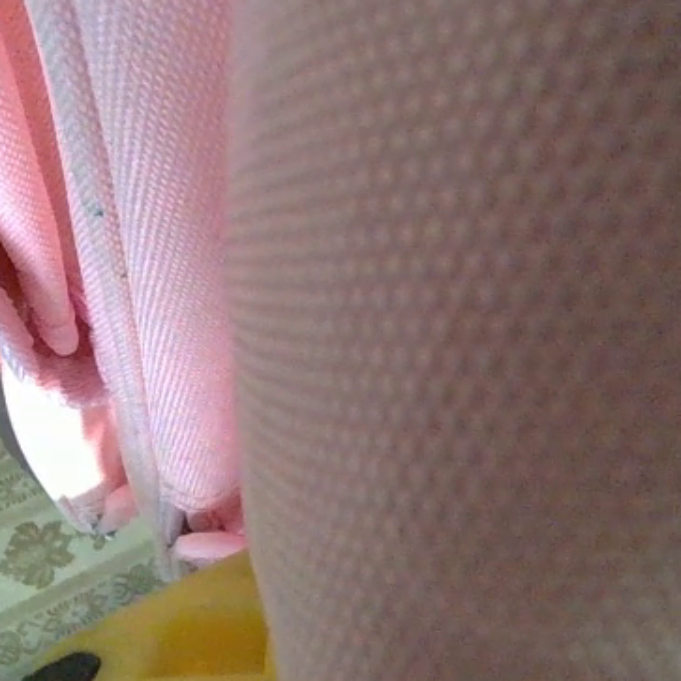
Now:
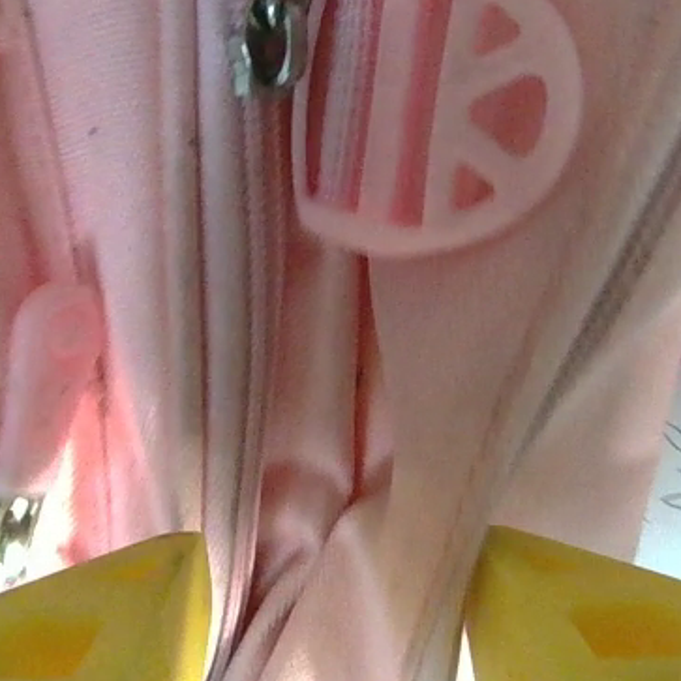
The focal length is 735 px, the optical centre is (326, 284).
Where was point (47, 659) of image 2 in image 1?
on the gripper
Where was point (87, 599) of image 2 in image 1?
on the gripper
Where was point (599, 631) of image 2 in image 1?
on the gripper
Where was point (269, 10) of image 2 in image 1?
out of view
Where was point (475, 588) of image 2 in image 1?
on the gripper
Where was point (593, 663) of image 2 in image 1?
on the gripper
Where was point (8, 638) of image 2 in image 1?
on the gripper
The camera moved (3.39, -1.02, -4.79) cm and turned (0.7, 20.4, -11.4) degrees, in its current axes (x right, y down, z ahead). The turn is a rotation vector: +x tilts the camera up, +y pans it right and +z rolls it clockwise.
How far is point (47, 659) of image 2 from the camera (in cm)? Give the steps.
Same point in image 1: it moves with the camera, so can't triangulate
Depth by eye ≈ 7.1 cm
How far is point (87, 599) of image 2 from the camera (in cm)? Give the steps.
Same point in image 1: it moves with the camera, so can't triangulate
Depth by eye ≈ 7.3 cm
